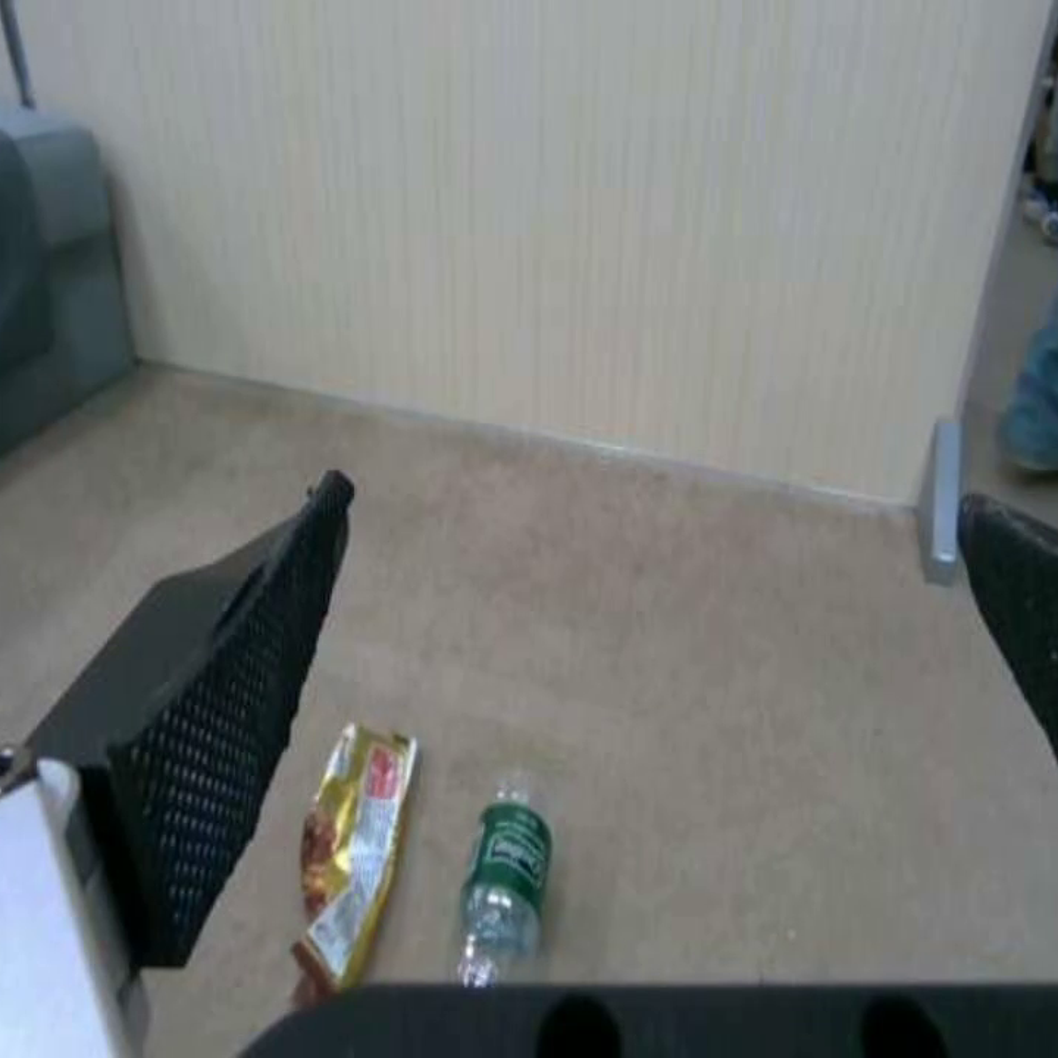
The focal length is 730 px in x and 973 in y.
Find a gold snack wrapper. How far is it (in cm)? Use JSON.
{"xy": [353, 825], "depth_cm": 57.7}
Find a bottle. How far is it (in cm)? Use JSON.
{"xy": [500, 901], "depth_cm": 49.2}
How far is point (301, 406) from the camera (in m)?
1.122
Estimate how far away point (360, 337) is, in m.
1.091
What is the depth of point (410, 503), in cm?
94.7
